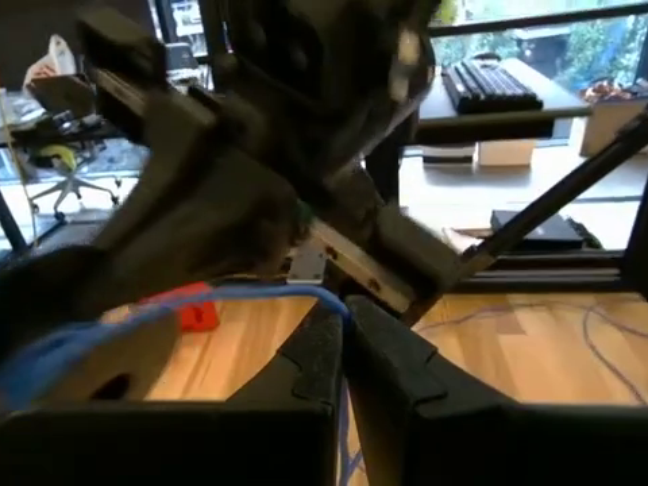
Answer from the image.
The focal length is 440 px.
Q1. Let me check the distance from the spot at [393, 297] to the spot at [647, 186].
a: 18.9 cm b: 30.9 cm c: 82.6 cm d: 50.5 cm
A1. d: 50.5 cm

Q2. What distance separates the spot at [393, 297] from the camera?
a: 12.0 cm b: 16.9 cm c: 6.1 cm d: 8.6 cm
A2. b: 16.9 cm

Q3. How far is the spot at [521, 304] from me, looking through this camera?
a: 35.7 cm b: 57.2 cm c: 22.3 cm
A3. b: 57.2 cm

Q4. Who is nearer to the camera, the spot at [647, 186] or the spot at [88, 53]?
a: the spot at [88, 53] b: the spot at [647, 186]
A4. a: the spot at [88, 53]

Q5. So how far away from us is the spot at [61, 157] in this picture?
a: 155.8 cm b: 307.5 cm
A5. b: 307.5 cm

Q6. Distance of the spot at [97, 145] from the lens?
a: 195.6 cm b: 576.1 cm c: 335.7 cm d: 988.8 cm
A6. c: 335.7 cm

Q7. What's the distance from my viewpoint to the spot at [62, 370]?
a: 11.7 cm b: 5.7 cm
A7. a: 11.7 cm

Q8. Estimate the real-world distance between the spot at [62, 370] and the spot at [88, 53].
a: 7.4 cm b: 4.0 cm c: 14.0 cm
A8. c: 14.0 cm

